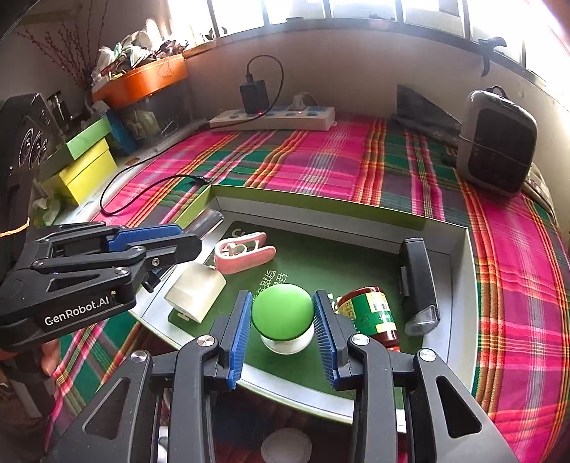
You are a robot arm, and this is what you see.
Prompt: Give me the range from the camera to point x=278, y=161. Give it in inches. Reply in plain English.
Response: From where the picture was taken, point x=278, y=161 is about 11.8 inches away.

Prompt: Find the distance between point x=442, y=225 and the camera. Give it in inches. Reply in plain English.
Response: Relative to the camera, point x=442, y=225 sits at a depth of 5.7 inches.

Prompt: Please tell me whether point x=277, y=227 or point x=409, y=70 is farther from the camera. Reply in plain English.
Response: Comparing how far point x=277, y=227 and point x=409, y=70 are from the camera, the farther is point x=409, y=70.

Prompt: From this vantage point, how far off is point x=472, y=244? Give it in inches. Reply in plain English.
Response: The distance from the camera to point x=472, y=244 is 6.6 inches.

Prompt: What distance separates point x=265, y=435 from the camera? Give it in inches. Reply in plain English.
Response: The distance from the camera to point x=265, y=435 is 3.4 inches.

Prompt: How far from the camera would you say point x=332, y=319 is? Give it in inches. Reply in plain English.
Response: Point x=332, y=319 is at a depth of 3.6 inches.

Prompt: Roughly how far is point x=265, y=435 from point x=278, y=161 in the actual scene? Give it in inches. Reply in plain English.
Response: The 3D distance between point x=265, y=435 and point x=278, y=161 comes to 11.7 inches.

